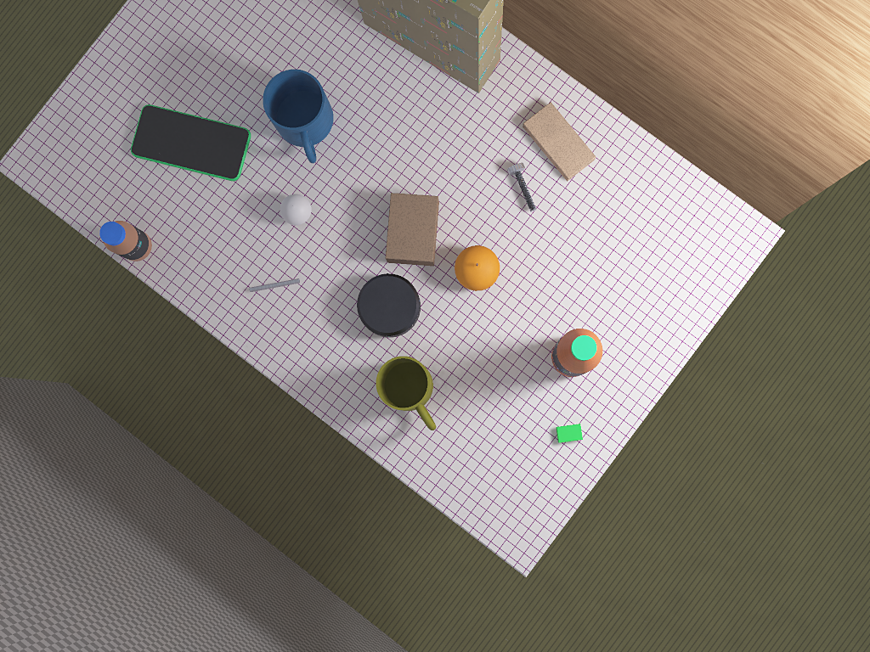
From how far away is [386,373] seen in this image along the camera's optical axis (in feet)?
4.85

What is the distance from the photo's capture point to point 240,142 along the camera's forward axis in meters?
1.54

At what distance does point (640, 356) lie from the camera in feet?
4.91

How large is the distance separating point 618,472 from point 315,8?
1237 millimetres

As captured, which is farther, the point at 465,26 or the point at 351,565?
the point at 351,565

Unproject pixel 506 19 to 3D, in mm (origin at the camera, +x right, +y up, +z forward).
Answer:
(115, 492, 1770)

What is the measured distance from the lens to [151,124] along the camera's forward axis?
5.068 feet

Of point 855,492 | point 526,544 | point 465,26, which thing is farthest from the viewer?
point 855,492

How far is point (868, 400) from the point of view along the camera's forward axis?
7.700 feet

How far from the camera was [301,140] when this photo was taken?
59.31 inches

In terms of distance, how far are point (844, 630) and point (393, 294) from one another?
1.41 m

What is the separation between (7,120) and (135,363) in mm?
629

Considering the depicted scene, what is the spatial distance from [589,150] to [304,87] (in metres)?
0.40

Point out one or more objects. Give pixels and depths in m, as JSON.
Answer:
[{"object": "block", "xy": [569, 433], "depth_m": 1.481}, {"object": "mug", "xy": [406, 386], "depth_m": 1.502}]

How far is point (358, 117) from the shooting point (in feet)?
5.06

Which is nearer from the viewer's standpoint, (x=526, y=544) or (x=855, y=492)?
(x=526, y=544)

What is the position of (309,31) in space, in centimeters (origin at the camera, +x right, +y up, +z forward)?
(-17.7, 41.6, 155.6)

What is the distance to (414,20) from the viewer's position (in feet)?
4.60
